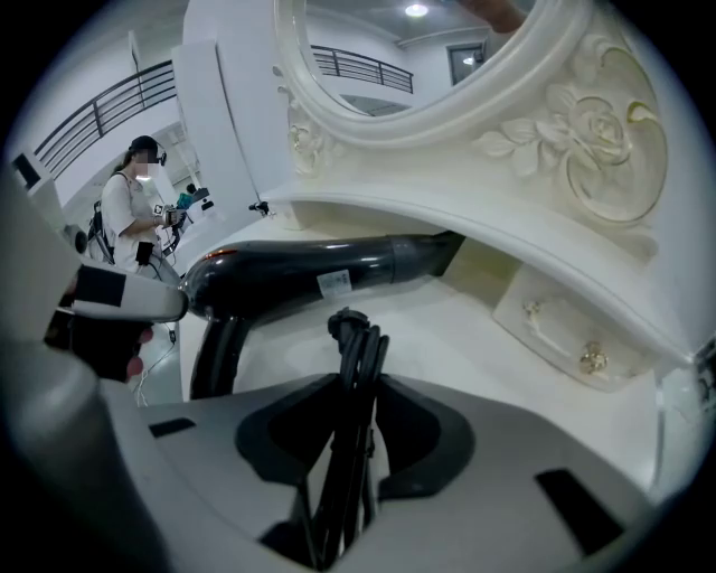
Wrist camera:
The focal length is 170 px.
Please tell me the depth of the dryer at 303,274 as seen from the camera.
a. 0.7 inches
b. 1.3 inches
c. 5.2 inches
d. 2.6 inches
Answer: c
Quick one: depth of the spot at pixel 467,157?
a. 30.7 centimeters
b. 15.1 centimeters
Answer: b
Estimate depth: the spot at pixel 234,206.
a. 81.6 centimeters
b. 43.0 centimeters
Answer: a
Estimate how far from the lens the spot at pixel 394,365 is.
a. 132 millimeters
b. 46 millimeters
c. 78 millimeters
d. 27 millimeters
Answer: a
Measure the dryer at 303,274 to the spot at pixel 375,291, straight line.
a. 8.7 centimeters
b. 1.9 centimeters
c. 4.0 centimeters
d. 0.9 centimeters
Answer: a
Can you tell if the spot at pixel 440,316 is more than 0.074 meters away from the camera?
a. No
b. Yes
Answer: b
